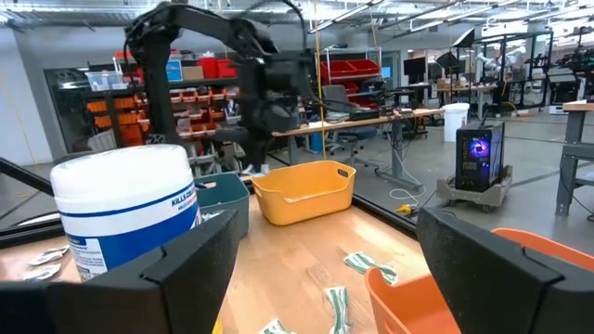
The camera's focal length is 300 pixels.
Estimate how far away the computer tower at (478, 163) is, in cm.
238.1
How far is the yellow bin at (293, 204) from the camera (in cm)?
60.3
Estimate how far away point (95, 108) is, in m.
2.007
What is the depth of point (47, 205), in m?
3.380
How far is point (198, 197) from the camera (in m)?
0.707
